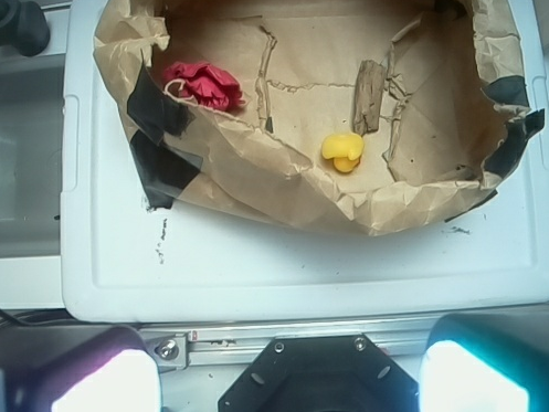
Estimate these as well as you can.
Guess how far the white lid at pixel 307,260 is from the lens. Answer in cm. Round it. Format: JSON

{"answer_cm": 29}

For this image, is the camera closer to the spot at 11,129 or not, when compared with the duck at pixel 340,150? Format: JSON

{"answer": false}

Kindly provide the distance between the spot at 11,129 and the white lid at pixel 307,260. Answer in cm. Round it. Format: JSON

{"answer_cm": 30}

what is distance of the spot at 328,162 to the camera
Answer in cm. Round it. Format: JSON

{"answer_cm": 30}

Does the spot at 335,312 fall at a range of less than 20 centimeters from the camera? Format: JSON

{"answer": false}

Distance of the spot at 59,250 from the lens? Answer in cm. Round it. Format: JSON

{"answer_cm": 31}

